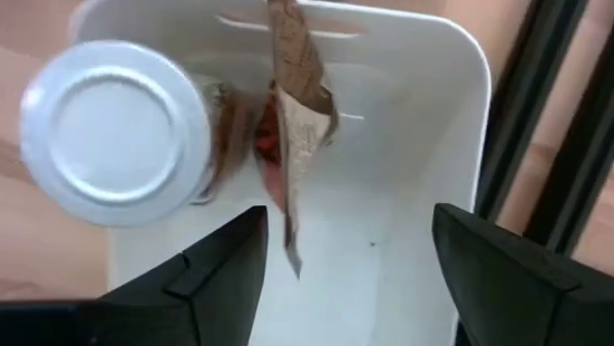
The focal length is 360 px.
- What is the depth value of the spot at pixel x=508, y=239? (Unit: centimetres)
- 8.1 centimetres from the camera.
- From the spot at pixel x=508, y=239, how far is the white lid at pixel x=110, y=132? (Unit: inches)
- The distance is about 3.8 inches.
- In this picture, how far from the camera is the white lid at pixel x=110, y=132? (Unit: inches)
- Its depth is about 3.4 inches.
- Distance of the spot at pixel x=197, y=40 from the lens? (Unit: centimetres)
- Looks like 15.0 centimetres.
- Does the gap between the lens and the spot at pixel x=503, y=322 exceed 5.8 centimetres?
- Yes
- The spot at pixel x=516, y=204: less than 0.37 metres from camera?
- Yes
